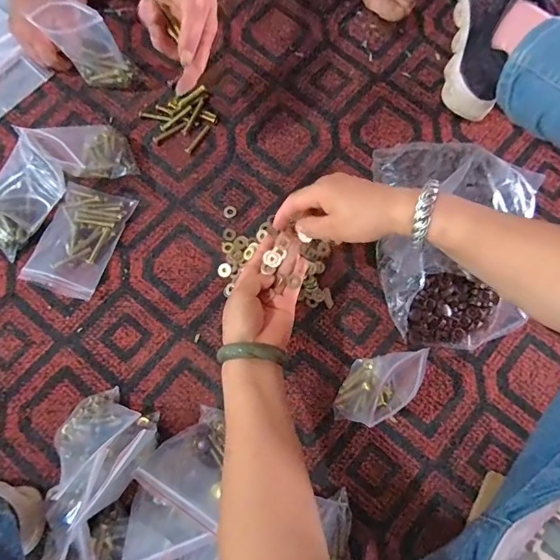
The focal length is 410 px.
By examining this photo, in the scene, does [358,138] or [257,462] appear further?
[358,138]

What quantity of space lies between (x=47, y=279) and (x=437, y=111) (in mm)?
578

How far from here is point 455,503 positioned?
470 millimetres

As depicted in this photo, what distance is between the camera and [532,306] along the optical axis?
342 mm

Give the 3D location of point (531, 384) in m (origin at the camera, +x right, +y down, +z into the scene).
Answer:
(0.321, 0.134, 0.511)

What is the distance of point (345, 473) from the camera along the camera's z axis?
479mm

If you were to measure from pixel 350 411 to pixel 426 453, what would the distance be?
115 millimetres

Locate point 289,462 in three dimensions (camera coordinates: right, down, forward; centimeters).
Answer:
(0.8, 14.9, 32.5)

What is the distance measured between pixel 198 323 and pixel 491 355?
1.251 feet

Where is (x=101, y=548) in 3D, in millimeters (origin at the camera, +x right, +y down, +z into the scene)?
(-185, 279, 413)

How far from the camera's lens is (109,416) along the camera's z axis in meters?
0.455

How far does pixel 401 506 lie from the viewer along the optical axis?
47.2 centimetres

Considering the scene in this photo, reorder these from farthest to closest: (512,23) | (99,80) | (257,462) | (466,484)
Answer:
1. (99,80)
2. (512,23)
3. (466,484)
4. (257,462)

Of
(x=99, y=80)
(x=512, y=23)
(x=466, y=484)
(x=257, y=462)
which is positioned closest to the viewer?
(x=257, y=462)

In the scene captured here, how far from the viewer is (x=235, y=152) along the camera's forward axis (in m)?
0.586

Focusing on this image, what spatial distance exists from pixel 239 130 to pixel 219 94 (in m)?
0.065

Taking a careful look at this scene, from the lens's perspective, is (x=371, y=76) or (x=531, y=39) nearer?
(x=531, y=39)

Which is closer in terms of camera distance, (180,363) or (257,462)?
(257,462)

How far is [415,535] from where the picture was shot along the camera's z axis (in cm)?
46.1

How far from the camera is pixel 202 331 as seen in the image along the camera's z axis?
1.718ft

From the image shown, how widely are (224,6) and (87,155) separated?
31.4cm

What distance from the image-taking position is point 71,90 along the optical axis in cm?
61.0

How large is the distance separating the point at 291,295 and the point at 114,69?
0.413 meters
